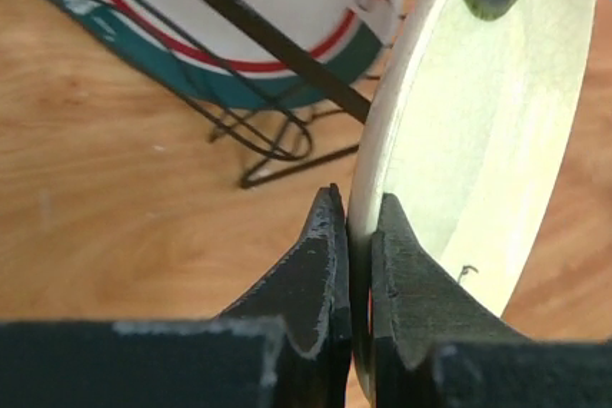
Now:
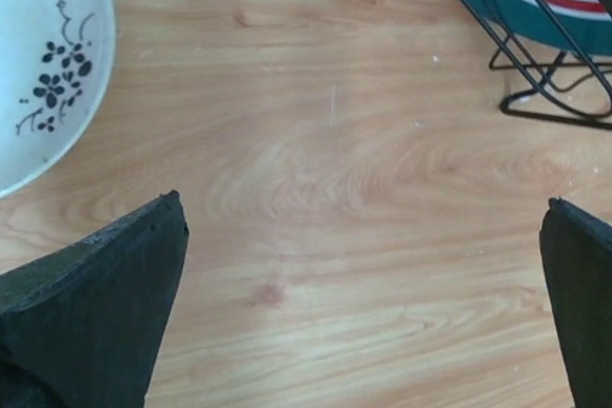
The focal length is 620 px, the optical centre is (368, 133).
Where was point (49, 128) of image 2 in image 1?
out of view
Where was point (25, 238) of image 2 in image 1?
out of view
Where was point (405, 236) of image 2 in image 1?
hidden
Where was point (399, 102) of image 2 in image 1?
[125, 195]
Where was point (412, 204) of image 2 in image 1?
[160, 298]
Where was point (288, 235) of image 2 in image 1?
hidden
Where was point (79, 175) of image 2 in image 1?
out of view
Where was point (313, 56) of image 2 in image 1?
[14, 163]
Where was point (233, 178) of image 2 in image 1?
out of view
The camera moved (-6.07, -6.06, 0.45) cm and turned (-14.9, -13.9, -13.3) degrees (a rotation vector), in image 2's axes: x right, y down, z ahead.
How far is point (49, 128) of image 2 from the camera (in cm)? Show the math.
In image 1: out of view, so can't triangulate
Depth by eye: about 26.3 cm
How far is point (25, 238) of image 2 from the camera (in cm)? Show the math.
In image 1: out of view, so can't triangulate
Depth by eye: about 26.9 cm
